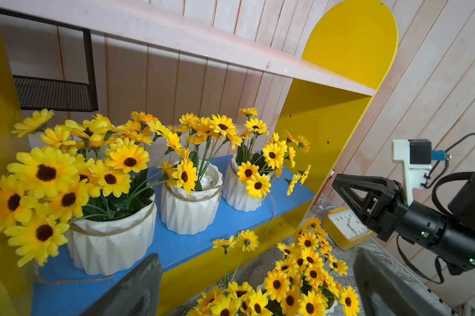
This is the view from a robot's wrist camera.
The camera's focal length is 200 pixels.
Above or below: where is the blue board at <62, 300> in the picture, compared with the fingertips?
Below.
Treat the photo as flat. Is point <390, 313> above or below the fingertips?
Below.
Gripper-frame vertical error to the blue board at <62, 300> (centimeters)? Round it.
13 cm down.
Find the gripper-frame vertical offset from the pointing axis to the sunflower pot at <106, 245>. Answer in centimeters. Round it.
9 cm down.
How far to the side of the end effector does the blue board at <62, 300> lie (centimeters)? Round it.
20 cm to the left.
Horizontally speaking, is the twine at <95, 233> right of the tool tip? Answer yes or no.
No.
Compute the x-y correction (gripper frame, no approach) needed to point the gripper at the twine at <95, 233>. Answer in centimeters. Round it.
17 cm to the left, 7 cm down.
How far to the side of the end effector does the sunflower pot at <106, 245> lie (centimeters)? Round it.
16 cm to the left.
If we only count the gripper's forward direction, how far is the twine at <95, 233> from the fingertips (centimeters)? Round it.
8 cm.
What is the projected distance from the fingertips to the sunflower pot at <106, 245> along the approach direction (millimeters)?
78 mm.
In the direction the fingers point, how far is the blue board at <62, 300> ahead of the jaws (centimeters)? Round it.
5 cm.
